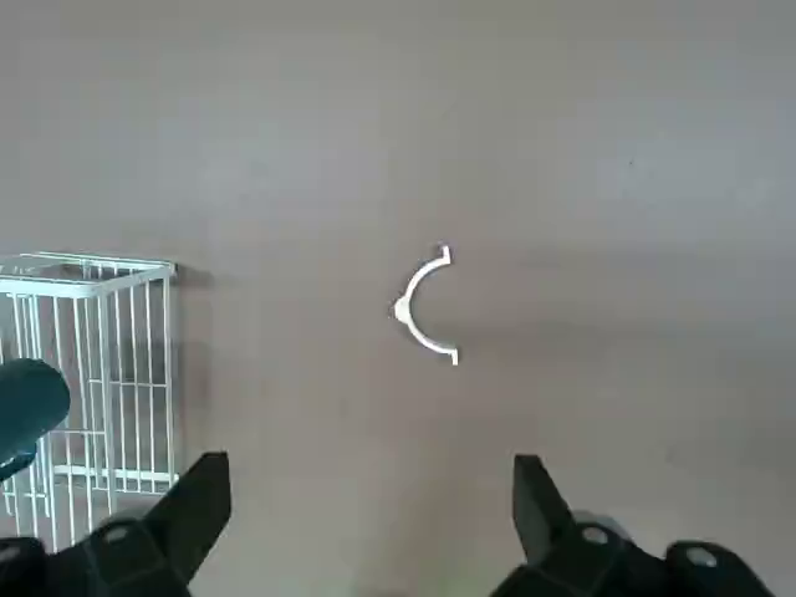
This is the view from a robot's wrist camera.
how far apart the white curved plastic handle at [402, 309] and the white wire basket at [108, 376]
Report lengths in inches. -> 15.4 inches
